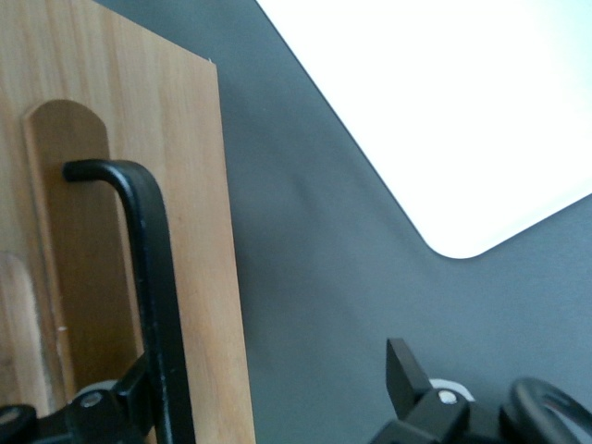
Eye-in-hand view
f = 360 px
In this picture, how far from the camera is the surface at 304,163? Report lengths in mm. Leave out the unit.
385
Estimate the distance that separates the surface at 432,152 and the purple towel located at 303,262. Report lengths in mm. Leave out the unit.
Purple towel not visible
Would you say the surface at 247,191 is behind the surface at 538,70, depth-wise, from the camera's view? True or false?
True
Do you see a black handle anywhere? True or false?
True
